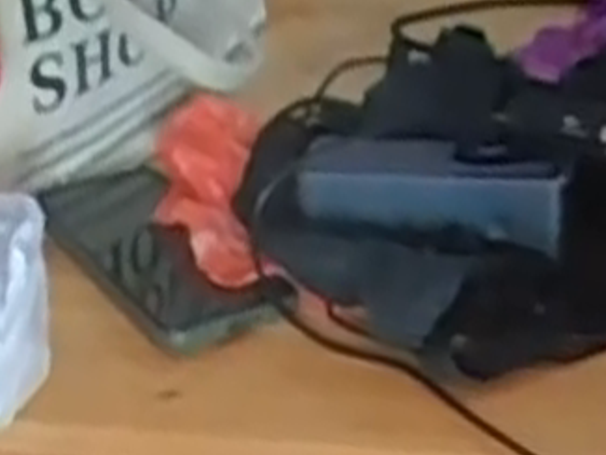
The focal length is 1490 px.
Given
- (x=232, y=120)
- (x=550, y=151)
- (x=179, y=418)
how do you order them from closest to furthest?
(x=179, y=418) → (x=550, y=151) → (x=232, y=120)

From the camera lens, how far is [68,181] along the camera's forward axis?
82.7 centimetres

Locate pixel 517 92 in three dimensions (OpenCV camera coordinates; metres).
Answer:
(0.110, -0.069, 0.765)

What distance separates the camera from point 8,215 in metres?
0.669

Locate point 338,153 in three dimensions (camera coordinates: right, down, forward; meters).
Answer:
(0.017, -0.036, 0.732)

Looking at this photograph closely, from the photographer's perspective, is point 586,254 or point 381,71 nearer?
point 586,254

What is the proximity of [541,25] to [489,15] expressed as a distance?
3.8cm

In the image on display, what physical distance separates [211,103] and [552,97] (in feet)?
0.620

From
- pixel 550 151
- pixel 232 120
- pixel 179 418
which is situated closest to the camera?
pixel 179 418

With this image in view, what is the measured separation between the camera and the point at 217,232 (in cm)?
74.3

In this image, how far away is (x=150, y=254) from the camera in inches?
34.79

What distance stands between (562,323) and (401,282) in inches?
2.99

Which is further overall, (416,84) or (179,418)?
(416,84)

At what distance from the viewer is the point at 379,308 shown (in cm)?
66.3

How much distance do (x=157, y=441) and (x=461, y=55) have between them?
1.044 feet

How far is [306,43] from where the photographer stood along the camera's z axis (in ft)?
3.509

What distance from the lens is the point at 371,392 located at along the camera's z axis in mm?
648

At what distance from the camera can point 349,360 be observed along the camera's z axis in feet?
2.214

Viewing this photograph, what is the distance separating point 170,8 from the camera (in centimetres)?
85.7

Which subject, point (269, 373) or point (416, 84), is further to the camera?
point (416, 84)

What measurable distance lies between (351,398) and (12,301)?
0.153 m

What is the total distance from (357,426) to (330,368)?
0.047m

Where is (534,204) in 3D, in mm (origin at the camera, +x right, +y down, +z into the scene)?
(107, -11, 696)
